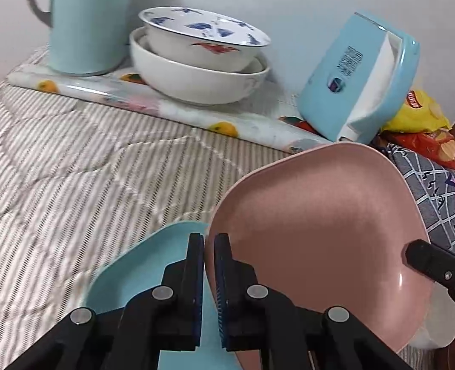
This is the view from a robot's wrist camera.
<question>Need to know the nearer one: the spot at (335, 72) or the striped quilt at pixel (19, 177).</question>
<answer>The striped quilt at pixel (19, 177).</answer>
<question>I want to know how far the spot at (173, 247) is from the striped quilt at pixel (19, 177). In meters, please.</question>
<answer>Approx. 0.182 m.</answer>
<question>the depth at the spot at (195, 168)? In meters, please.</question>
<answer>Approx. 0.285 m.</answer>
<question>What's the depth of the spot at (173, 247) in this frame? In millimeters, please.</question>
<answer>Approx. 195 mm.</answer>
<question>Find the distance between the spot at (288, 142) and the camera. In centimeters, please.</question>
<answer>Approx. 32.6 cm.</answer>
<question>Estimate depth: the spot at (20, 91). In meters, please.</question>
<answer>Approx. 0.269 m.</answer>
